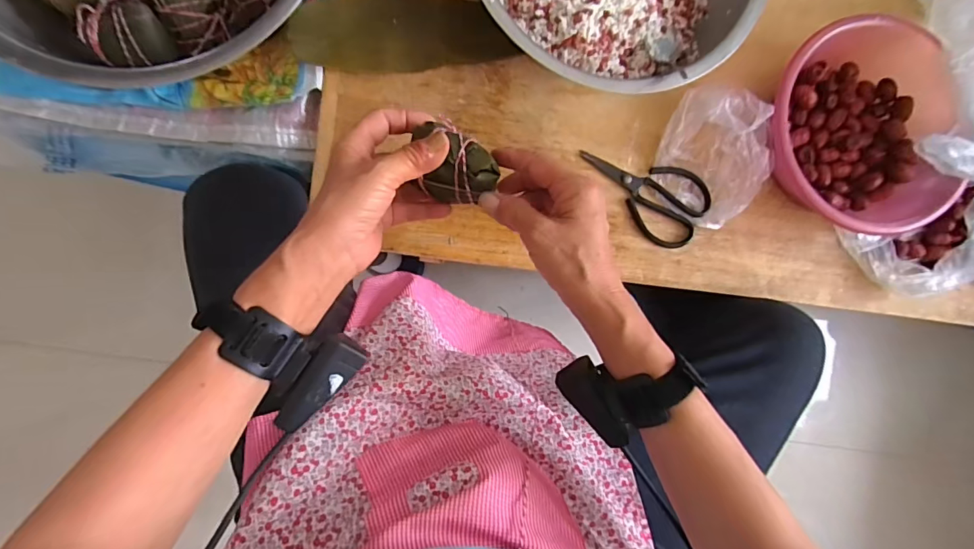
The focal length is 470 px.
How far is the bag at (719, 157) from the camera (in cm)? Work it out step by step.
Edges: (713, 86), (713, 229)
Real span ~ 15.9 cm
Span in pixels = 229 - 86 = 143 px
Distance from the camera = focal length * real span / span in pixels = 470 * 15.9 / 143 = 52.3 cm
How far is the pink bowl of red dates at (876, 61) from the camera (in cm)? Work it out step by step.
Edges: (867, 14), (867, 234)
Real span ~ 24.9 cm
Span in pixels = 234 - 14 = 220 px
Distance from the camera = focal length * real span / span in pixels = 470 * 24.9 / 220 = 53.2 cm
